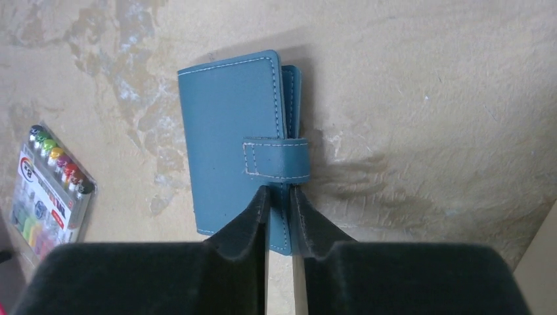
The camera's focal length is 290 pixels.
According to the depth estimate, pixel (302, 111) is 151 mm from the camera.
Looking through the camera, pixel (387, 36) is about 126 mm away.
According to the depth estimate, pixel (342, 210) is 152 mm from the camera.
